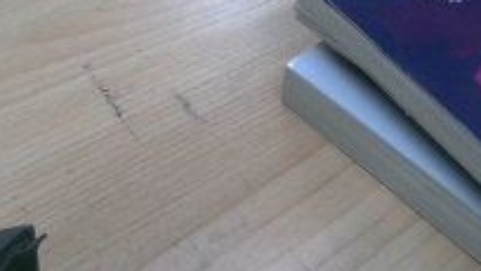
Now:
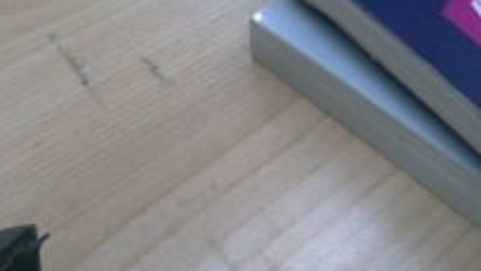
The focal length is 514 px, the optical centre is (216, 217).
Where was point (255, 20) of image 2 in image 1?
[289, 66]
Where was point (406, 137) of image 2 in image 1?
[433, 189]
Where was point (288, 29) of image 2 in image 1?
[322, 78]
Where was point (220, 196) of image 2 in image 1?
[251, 234]
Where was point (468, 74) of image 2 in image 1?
out of view
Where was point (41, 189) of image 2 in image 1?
[74, 216]
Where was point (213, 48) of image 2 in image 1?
[244, 89]
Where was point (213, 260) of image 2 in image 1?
out of view
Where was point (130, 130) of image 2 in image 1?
[163, 164]
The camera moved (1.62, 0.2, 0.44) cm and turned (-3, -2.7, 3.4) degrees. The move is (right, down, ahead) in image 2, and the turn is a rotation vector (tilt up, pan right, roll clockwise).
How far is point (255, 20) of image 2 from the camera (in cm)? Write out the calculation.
In image 1: (289, 66)
Lens distortion: small
With the camera's turn undone = (289, 66) rotated by (3, 2.7, -3.4) degrees = (305, 30)
Parallax in x = 305 - 255 = 50 px
Pixels from centre = 305 - 216 = 89 px
Depth = (focal length * move right - pixels from centre * move ahead) / parallax = (514 * 1.62 - 89 * 0.44) / 50 = (832.68 - 39.16) / 50 = 793.52 / 50 = 15.9 cm
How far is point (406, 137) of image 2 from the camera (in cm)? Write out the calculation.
In image 1: (433, 189)
Lens distortion: small
With the camera's turn undone = (433, 189) rotated by (3, 2.7, -3.4) degrees = (460, 147)
Parallax in x = 460 - 406 = 54 px
Pixels from centre = 460 - 216 = 244 px
Depth = (focal length * move right - pixels from centre * move ahead) / parallax = (514 * 1.62 - 244 * 0.44) / 54 = (832.68 - 107.36) / 54 = 725.32 / 54 = 13.4 cm
